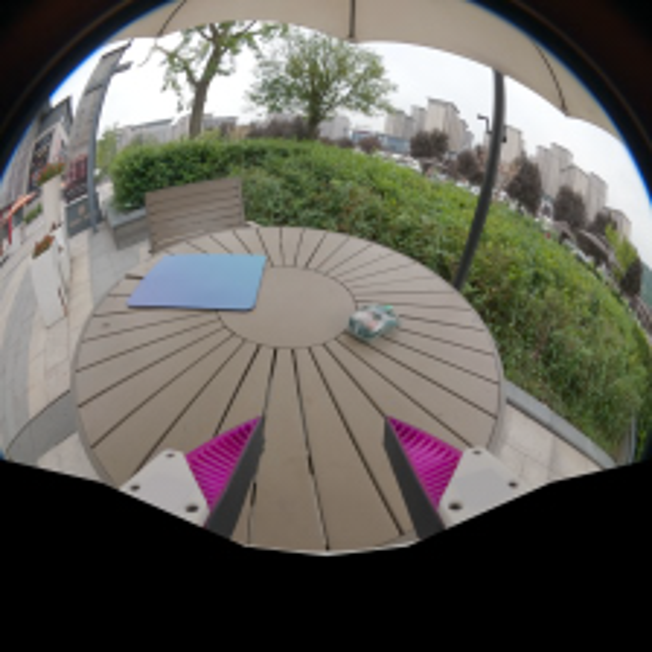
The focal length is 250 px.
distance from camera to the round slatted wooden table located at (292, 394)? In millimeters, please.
about 292 mm
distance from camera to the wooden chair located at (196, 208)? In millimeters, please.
about 954 mm
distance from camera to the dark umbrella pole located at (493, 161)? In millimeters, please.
about 611 mm
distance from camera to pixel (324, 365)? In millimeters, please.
about 334 mm
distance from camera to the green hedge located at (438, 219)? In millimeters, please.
about 1594 mm
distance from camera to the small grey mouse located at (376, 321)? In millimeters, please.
about 387 mm
